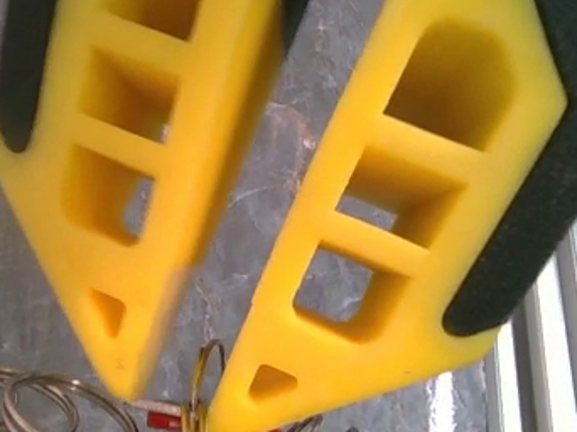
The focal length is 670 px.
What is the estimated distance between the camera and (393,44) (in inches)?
2.61

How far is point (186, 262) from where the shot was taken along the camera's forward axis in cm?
7.9

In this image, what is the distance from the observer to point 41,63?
7.2 centimetres

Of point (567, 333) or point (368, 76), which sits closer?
point (368, 76)

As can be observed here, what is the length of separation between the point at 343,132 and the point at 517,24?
0.02 metres

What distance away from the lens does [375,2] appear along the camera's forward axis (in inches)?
14.33

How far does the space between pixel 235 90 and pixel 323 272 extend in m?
0.22

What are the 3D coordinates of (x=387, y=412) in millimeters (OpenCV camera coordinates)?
(37, 76, 260)

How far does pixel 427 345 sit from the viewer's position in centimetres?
7.5

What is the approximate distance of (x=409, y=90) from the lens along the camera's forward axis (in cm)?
8.1

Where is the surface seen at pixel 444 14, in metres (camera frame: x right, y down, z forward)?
(0.014, -0.019, 0.065)

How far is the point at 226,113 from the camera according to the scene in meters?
0.07

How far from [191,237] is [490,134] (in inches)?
1.33

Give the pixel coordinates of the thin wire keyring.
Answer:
(198, 415)

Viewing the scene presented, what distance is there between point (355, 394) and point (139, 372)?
0.087ft

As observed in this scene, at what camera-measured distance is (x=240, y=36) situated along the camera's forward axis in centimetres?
6.9

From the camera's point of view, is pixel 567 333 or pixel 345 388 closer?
pixel 345 388
